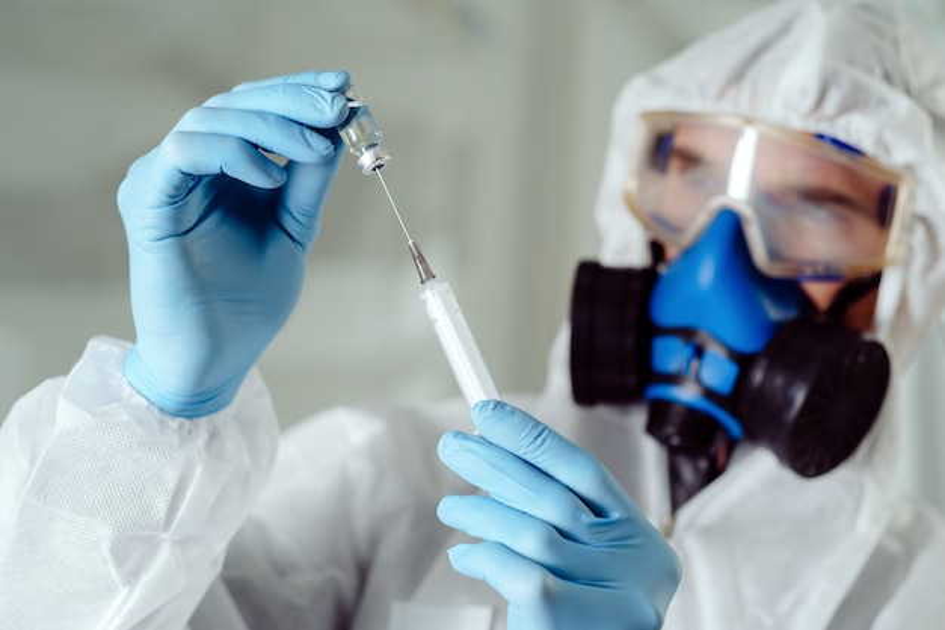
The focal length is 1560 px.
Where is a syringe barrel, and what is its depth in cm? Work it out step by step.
Position in the image: (458, 342)
Endpoints: (429, 280), (483, 399)
Apparent size = sqrt((483 - 429)^2 + (399 - 280)^2) = 131 px
Actual size ≈ 5.9 cm
Depth = focal length * actual size / apparent size = 1560 * 5.9 / 131 = 70.3 cm
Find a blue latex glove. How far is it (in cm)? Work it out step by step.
Position in the image: (227, 234)
Endpoints: (160, 407), (293, 74)
Apparent size = sqrt((293 - 160)^2 + (407 - 74)^2) = 359 px
Actual size ≈ 17.1 cm
Depth = focal length * actual size / apparent size = 1560 * 17.1 / 359 = 74.3 cm
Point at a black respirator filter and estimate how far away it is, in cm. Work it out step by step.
Position in the image: (610, 333)
Endpoints: (606, 402), (613, 269)
Apparent size = sqrt((613 - 606)^2 + (402 - 269)^2) = 133 px
Actual size ≈ 8.1 cm
Depth = focal length * actual size / apparent size = 1560 * 8.1 / 133 = 95.0 cm
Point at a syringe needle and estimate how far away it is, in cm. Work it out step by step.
Position in the image: (411, 242)
Endpoints: (378, 169), (427, 278)
Apparent size = sqrt((427 - 378)^2 + (278 - 169)^2) = 120 px
Actual size ≈ 5.4 cm
Depth = focal length * actual size / apparent size = 1560 * 5.4 / 120 = 70.2 cm
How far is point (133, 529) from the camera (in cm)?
72.0
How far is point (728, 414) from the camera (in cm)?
91.7
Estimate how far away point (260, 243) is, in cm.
77.7
